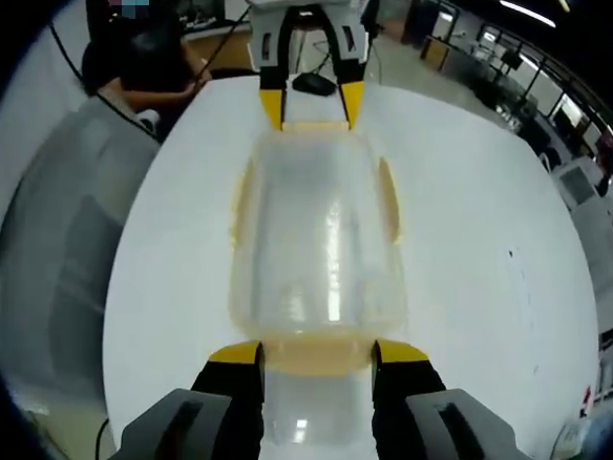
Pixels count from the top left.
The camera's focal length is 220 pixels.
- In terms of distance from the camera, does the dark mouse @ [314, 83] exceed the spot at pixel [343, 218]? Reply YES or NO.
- YES
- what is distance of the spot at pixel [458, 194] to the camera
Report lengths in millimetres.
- 298 millimetres from the camera.
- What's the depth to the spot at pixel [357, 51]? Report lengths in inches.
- I'd say 5.5 inches.
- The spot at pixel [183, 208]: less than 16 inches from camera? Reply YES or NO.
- YES
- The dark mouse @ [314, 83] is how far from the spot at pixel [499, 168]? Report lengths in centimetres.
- It's about 47.3 centimetres.
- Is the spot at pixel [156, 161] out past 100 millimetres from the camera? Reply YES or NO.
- YES
